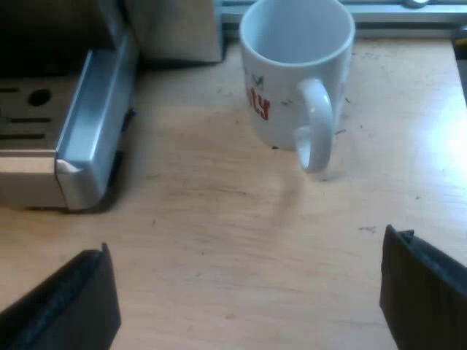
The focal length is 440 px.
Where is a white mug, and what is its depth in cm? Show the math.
Position in the image: (292, 73)
Opposite edges: (245, 86), (344, 86)
Size in the image = 344 - 245 = 99 px
Physical size ≈ 7.5 cm
Distance = focal length · physical size / size in the image = 440 · 7.5 / 99 = 33.3 cm
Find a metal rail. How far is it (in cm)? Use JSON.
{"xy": [387, 13], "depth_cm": 42.5}
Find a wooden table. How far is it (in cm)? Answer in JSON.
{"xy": [219, 233], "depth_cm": 34.5}
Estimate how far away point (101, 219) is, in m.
0.361
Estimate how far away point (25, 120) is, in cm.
34.3
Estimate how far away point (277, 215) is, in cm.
34.9
